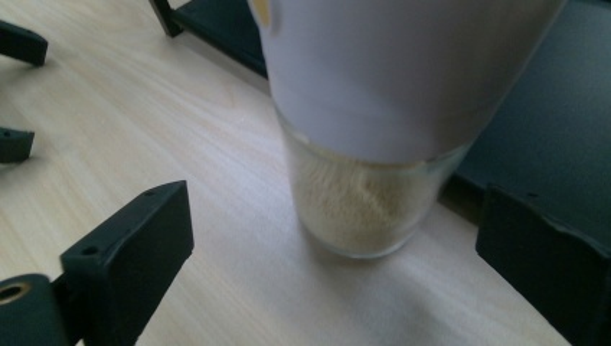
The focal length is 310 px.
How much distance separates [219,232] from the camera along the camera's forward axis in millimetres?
149

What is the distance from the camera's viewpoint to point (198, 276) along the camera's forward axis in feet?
0.454

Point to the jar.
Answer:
(360, 188)

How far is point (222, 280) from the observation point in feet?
0.449
